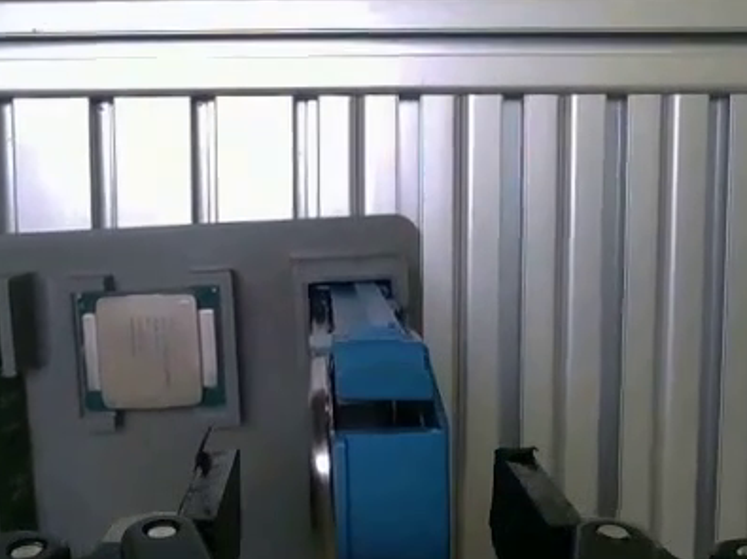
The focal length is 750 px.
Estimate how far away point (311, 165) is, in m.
0.288
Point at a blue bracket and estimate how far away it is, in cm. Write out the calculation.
Location: (390, 418)
Opposite edges: (335, 428), (447, 425)
Apparent span = √((447 − 335)² + (428 − 425)²) = 112 px
Actual span ≈ 2.0 cm
Depth = focal length × actual span / apparent span = 750 × 2.0 / 112 = 13.4 cm
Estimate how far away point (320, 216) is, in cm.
28.8
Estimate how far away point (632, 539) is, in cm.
10.6
